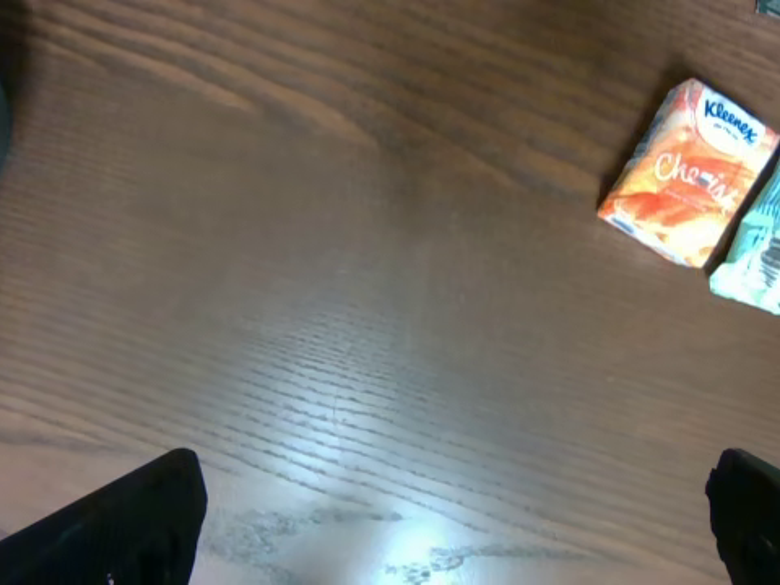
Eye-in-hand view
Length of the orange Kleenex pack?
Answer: Roughly 0.075m.
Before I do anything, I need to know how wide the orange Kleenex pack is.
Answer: Roughly 0.053m.
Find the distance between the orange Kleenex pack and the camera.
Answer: Roughly 0.240m.
